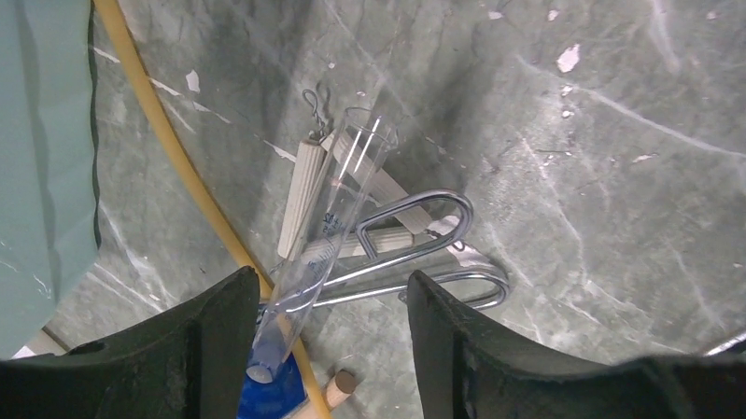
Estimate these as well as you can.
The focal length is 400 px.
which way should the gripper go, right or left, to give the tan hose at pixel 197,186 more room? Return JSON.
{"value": "right"}
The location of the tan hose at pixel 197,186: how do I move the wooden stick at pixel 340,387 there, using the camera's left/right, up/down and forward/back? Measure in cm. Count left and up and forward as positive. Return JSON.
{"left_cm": 7, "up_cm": 12, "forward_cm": -5}
